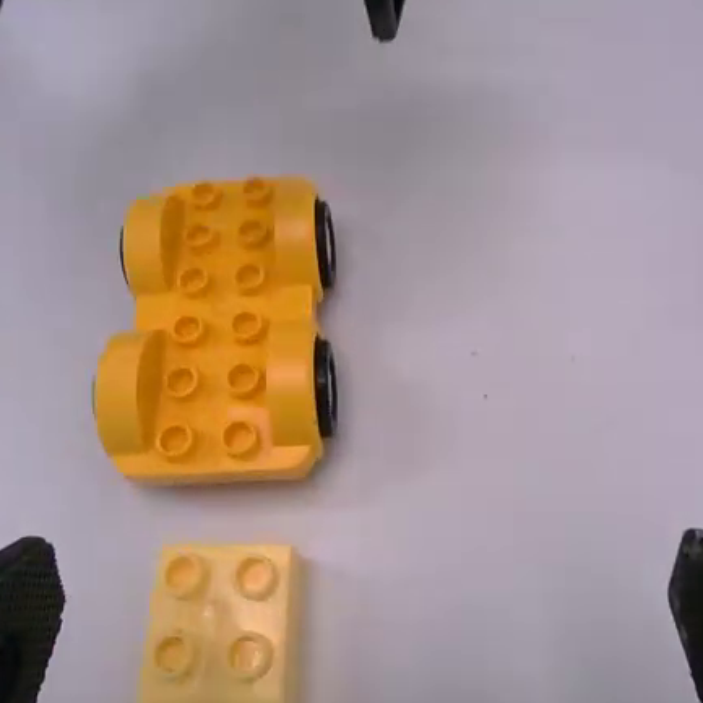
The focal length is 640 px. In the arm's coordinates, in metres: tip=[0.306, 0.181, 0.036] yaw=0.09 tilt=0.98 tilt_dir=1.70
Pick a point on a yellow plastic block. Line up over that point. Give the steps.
Yellow plastic block: pixel (224, 601)
Where the gripper would land: (381, 627)
Gap right in the picture ≈ -0.036 m
Gap up in the picture ≈ 0.003 m
Picture right, in the arm's axes = (cos(yaw), sin(yaw)) = (cos(0.09), sin(0.09)) = (0.996, 0.090)
Picture up, in the arm's axes = (-sin(yaw), cos(yaw)) = (-0.090, 0.996)
Move = gap right * picture right + gap up * picture up = -0.036 * (0.996, 0.090) + 0.003 * (-0.090, 0.996) = (-0.036, 0.000) m
Target = tip + move = (0.306, 0.181) + (-0.036, 0.000) = (0.270, 0.181) m
Length of the move = sqrt((-0.036)^2 + 0.000^2) = 0.036 m
Lined up before moving (within 0.02 m)? 0.036 >= 0.02, so no
